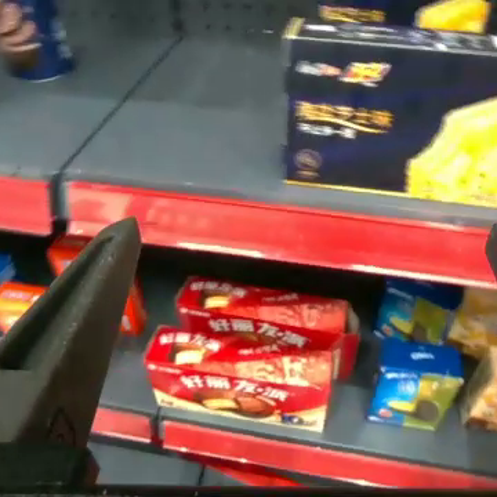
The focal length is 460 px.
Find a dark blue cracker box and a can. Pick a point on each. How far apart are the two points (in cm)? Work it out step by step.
Dark blue cracker box: pixel (420, 380), depth ≈ 46.9 cm
Can: pixel (25, 21), depth ≈ 36.3 cm
Gap in the image plane ≈ 47.2 cm
Depth gap = 46.9 - 36.3 = 10.6 cm
Distance = √(gap in the image plane² + depth gap²) = √(47.2² + 10.6²) = 48.4 cm
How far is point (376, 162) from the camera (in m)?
0.267
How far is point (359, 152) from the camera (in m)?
0.265
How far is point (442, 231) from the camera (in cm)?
26.6
